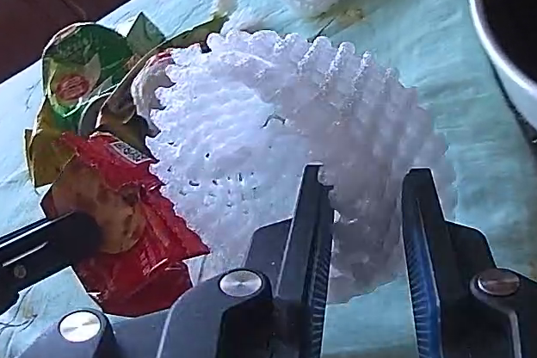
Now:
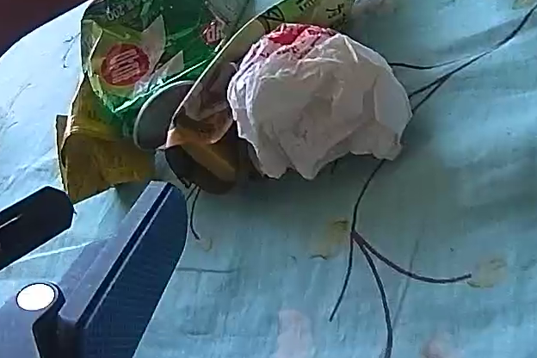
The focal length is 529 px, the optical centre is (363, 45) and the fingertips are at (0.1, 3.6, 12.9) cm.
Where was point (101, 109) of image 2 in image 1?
[56, 117]
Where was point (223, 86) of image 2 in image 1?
[129, 88]
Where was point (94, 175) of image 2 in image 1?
[51, 165]
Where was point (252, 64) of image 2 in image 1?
[144, 70]
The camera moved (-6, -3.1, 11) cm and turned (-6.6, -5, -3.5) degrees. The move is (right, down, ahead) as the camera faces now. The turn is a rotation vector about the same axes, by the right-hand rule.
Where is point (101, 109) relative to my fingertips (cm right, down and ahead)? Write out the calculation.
Match in image 1: (56, 117)
Lens distortion: too large to triangulate
Depth by eye ≈ 24.1 cm
Right of the camera ≈ -13.2 cm
Down from the camera ≈ 3.2 cm
From the fingertips = (right, down, depth) − fingertips = (-13.2, 3.2, 24.1) − (0.1, 3.6, 12.9) = (-13.3, -0.4, 11.2) cm
Between the fingers? no
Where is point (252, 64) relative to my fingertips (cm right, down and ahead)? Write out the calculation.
Match in image 1: (144, 70)
Lens distortion: significant, but it mostly cancels in the depth
With the camera's turn undone = (144, 70) rotated by (6.6, 5, 3.5) degrees = (197, -3)
Parallax in y = -3 − 64 = -67 px
Pixels from centre = -3 − 45 = -48 px
Depth = (focal length × move down − pixels from centre × move ahead) ÷ parallax = (529 × (-3.1) − (-48) × 11) ÷ (-67) = (-1639.9 − (-528)) ÷ (-67) = -1111.9 ÷ (-67) = 16.6 cm
Right of the camera = (x − centre x) × depth ÷ focal length = (252 − 363) × 16.6 ÷ 529 = -3.5 cm
Down from the camera = (y − centre y) × depth ÷ focal length = (64 − 45) × 16.6 ÷ 529 = 0.6 cm
From the fingertips = (right, down, depth) − fingertips = (-3.5, 0.6, 16.6) − (0.1, 3.6, 12.9) = (-3.6, -3.0, 3.7) cm
Between the fingers? no
